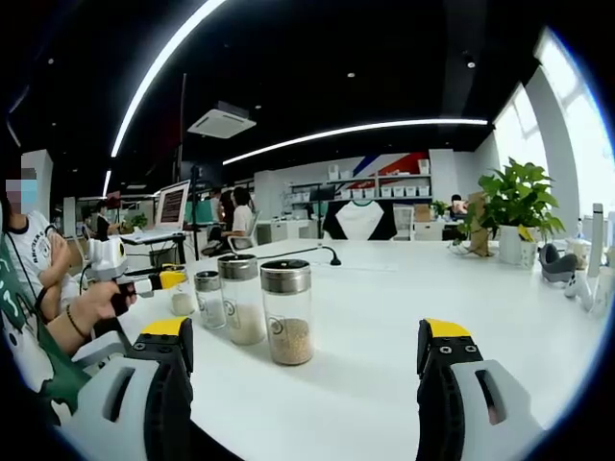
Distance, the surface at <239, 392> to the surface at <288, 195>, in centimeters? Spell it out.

five hundred ninety centimetres

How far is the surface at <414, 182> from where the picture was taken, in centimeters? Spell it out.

four hundred forty-nine centimetres

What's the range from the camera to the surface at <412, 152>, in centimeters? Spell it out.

four hundred forty-seven centimetres

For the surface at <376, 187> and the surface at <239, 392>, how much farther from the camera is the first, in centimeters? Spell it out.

four hundred seventy-seven centimetres

